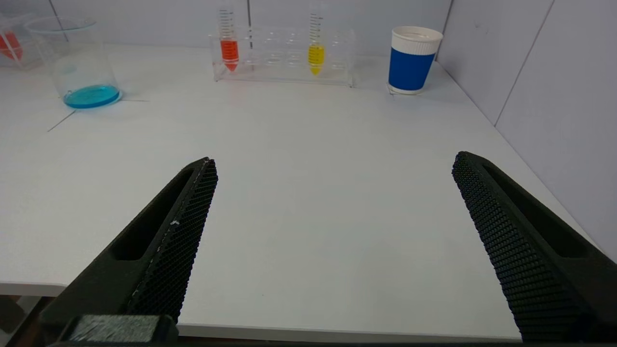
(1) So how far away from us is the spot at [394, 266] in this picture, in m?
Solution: 0.252m
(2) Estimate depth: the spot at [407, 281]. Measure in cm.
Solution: 24.1cm
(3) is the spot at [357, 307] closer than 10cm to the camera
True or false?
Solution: false
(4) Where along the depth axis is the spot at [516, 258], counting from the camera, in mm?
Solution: 84mm
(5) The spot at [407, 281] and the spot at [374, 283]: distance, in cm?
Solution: 2.6cm
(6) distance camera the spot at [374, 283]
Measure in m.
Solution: 0.239m
